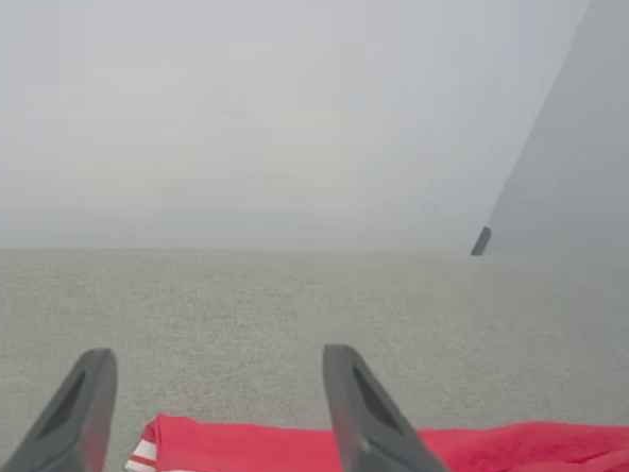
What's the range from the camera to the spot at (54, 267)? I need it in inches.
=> 17.0 in
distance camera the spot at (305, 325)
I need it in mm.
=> 412 mm
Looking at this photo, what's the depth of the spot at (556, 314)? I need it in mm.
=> 509 mm
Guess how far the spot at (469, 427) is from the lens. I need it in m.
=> 0.355 m
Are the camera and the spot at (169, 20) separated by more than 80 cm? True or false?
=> false
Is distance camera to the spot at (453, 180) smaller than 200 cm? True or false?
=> true
